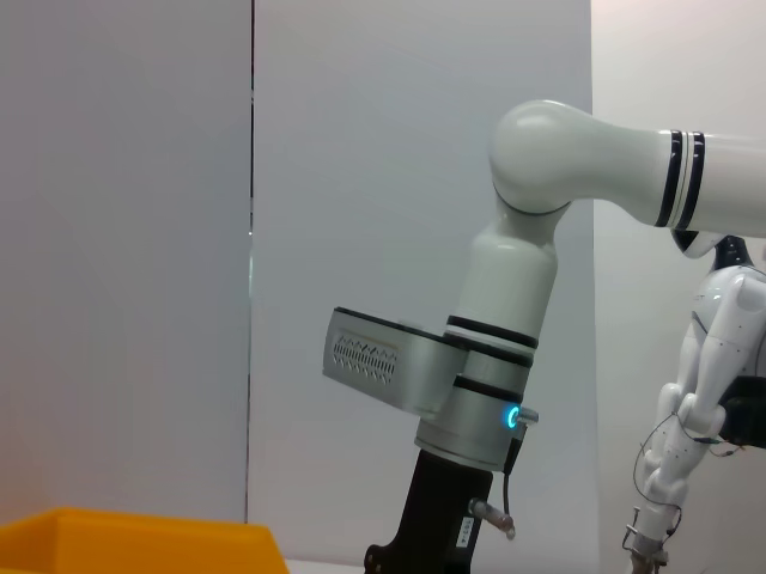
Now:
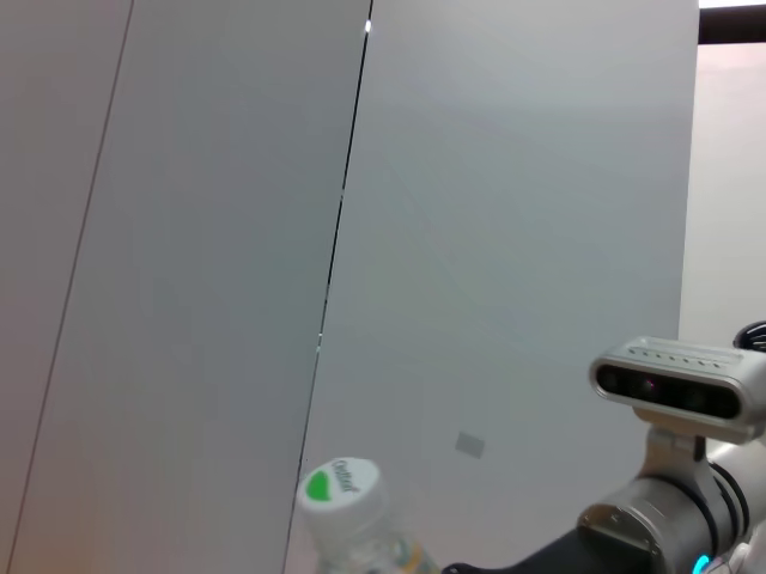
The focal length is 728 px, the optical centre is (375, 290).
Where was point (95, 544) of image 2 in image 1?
[45, 470]
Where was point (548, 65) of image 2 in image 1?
out of view
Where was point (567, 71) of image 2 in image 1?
out of view
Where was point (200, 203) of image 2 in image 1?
[96, 122]
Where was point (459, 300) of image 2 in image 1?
[382, 194]
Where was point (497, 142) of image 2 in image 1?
[401, 27]
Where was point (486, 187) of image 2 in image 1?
[396, 74]
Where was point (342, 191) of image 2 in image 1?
[252, 97]
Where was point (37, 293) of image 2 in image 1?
out of view
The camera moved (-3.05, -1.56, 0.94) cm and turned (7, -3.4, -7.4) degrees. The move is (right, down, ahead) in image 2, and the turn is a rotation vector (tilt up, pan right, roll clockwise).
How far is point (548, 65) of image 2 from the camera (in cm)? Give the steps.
Same point in image 1: out of view, so can't triangulate
Depth ≈ 87.7 cm
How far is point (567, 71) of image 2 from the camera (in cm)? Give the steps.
Same point in image 1: out of view, so can't triangulate
Depth ≈ 86.8 cm
